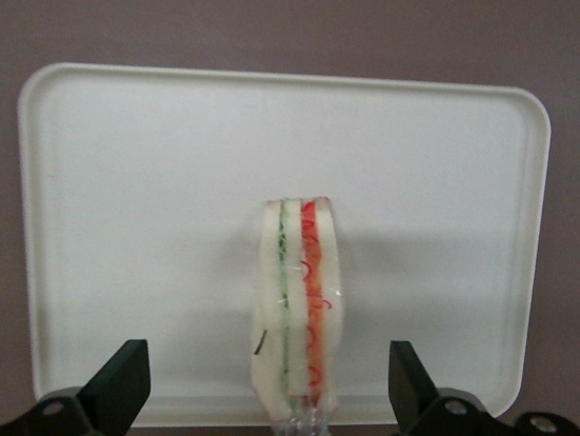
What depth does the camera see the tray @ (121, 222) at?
Approx. 30.3 cm.
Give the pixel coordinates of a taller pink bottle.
I don't see a taller pink bottle.
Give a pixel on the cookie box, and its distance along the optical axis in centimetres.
I can't answer that: there isn't a cookie box in the photo.
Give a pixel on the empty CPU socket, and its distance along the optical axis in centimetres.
I can't see the empty CPU socket here.
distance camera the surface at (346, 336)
Approx. 32.3 cm.
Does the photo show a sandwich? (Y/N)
Y.
